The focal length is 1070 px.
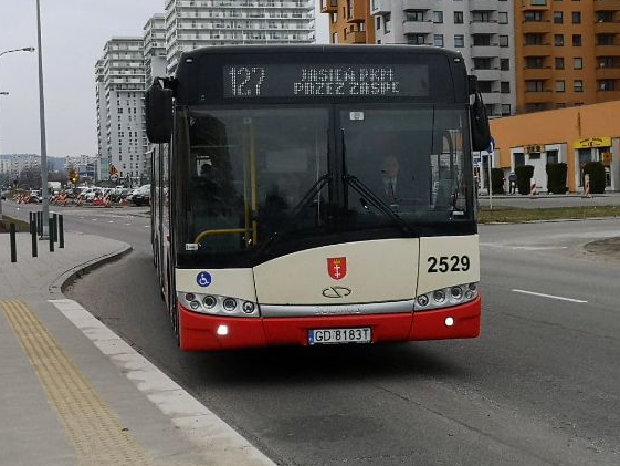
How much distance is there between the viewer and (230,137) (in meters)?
8.25

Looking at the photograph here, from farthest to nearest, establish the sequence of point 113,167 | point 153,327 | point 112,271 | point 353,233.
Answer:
point 113,167 → point 112,271 → point 153,327 → point 353,233

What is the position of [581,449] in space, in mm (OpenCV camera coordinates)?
(1546, 1232, 6087)

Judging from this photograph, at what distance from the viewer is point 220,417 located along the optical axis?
23.7ft

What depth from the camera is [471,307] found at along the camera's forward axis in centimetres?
850

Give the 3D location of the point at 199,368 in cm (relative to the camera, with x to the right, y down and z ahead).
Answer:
(-96, 117, 933)

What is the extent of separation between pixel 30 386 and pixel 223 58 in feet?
9.64

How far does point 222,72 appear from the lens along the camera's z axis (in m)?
8.36

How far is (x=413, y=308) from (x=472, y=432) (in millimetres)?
1839

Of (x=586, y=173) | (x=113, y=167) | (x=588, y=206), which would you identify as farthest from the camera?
(x=113, y=167)

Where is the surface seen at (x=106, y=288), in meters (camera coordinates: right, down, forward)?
(-3.35, 0.91, 17.68)

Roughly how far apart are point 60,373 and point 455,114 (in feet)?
12.6

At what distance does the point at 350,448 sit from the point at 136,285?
12.4 meters

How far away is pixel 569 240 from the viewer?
88.8ft

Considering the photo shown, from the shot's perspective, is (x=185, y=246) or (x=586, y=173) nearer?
(x=185, y=246)

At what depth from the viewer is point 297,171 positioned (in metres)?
8.25

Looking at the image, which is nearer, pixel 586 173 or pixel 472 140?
pixel 472 140

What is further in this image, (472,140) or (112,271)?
(112,271)

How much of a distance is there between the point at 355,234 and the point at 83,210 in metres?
69.6

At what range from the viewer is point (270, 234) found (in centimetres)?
819

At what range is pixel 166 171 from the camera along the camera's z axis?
1093 centimetres

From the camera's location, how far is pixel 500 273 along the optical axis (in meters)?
18.5

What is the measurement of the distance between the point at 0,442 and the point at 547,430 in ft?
10.9
